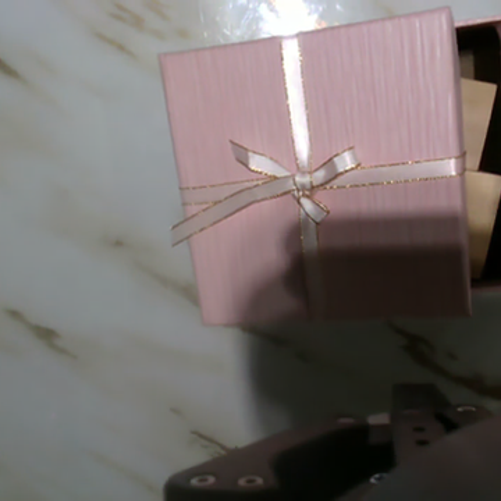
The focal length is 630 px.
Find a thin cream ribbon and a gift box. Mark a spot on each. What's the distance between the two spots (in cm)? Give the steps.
Thin cream ribbon: pixel (226, 196), depth: about 33.5 cm
Gift box: pixel (316, 116), depth: about 31.6 cm
Gap across the image: about 6.2 cm
Depth gap = 33.5 - 31.6 = 1.9 cm
Straight-line distance = sqrt(gap across the image^2 + depth gap^2) = sqrt(6.2^2 + 1.9^2) = 6.5 cm
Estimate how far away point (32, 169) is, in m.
0.403
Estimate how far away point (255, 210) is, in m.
0.334
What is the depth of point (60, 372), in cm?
43.2
